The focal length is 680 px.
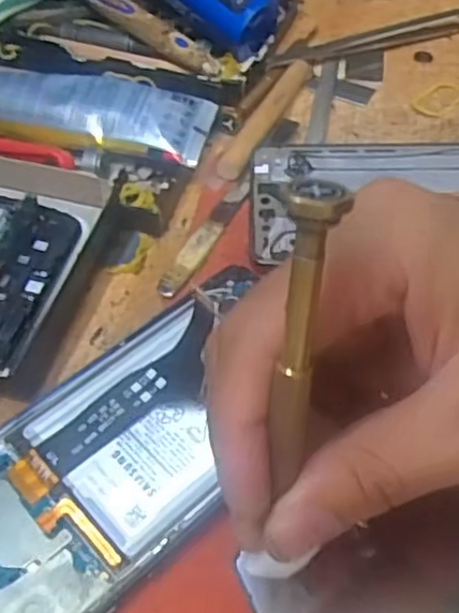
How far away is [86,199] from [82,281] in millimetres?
36

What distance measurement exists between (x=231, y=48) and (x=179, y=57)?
3.7 cm

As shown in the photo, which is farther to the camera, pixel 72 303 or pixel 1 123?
pixel 1 123

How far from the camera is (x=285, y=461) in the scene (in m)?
0.167

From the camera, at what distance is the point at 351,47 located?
38.2 centimetres

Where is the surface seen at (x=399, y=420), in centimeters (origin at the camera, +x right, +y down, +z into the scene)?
(4.2, 2.8, 16.7)

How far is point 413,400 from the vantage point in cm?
16.8

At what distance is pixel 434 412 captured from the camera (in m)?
0.163

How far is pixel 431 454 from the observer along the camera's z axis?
0.526ft

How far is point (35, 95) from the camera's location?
0.328 metres

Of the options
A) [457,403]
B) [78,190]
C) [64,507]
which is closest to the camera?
[457,403]

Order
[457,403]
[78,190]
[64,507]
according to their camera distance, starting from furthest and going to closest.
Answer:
[78,190], [64,507], [457,403]

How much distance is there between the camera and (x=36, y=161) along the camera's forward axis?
0.308 m

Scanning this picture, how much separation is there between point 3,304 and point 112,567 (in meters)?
0.101

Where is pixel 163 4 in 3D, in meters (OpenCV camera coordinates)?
(-0.038, -0.178, 0.408)

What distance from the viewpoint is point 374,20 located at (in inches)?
16.65

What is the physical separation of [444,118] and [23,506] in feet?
0.916

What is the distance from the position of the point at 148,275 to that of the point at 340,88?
159 millimetres

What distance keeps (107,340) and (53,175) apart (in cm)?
7.8

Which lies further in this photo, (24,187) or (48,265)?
(24,187)

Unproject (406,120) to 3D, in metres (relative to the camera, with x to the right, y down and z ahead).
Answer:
(0.094, -0.099, 0.357)

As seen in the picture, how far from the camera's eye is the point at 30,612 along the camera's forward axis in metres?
0.201
